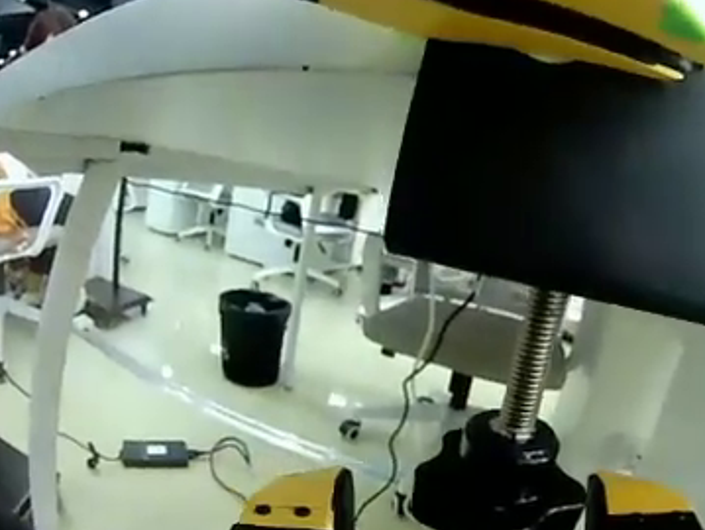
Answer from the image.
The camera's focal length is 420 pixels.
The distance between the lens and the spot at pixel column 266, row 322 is 140.0 cm.
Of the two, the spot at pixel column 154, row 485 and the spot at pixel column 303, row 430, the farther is the spot at pixel column 303, row 430.
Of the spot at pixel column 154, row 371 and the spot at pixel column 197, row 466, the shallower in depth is the spot at pixel column 197, row 466.
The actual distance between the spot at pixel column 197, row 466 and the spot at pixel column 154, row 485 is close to 14.7 cm.
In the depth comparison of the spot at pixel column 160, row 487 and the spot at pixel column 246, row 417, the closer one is the spot at pixel column 160, row 487.
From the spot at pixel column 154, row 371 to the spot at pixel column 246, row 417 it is 42.5 cm.
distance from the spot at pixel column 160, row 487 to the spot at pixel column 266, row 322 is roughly 69.0 cm
